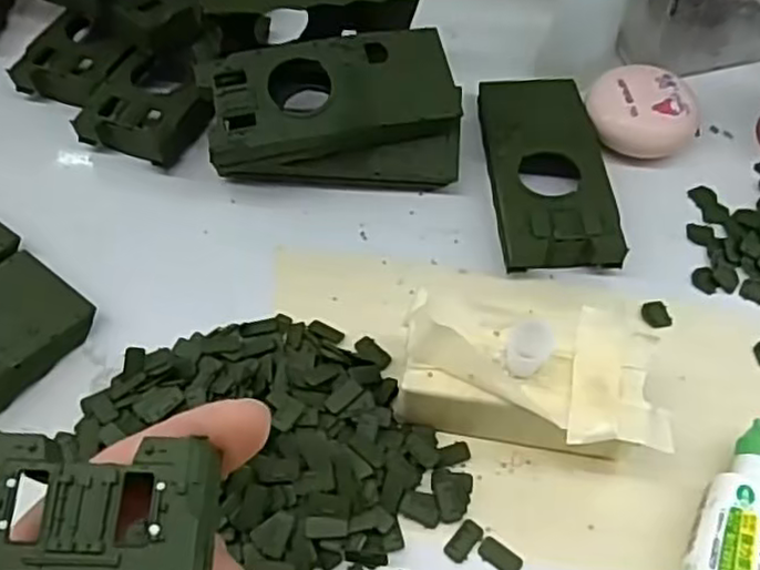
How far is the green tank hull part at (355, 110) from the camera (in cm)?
31.3
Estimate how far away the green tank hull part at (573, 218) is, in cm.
31.9
